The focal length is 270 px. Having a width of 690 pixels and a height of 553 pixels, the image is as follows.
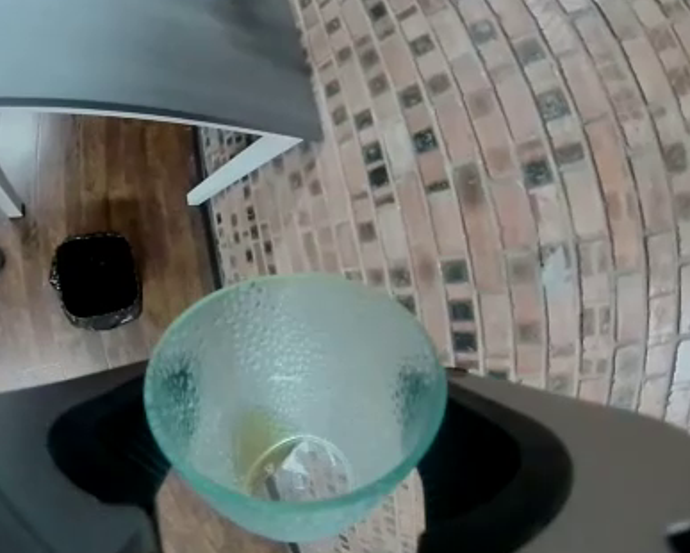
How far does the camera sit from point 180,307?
38.71 inches

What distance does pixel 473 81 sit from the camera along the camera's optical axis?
40.0 cm

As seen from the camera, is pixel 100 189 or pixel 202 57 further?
pixel 100 189

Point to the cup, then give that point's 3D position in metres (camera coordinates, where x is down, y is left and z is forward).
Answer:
[298, 380], at (0.046, 0.019, 0.116)

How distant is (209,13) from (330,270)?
0.674 meters

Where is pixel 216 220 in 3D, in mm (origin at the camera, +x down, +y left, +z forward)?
(-222, 523, 1001)

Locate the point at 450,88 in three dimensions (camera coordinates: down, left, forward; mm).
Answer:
(-342, -212, 427)

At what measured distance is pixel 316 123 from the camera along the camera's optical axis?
1.949ft

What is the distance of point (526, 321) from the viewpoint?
46.3 centimetres

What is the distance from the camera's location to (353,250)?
647 mm

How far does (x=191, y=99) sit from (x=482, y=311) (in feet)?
2.147

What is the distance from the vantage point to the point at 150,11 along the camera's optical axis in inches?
10.14

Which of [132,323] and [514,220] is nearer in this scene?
[514,220]

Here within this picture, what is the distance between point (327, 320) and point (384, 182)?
1.674ft

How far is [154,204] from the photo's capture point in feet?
2.921

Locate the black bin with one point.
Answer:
[95, 277]

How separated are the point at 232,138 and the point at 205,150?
22.2cm

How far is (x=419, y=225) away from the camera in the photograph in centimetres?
54.0

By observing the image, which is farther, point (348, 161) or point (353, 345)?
point (348, 161)
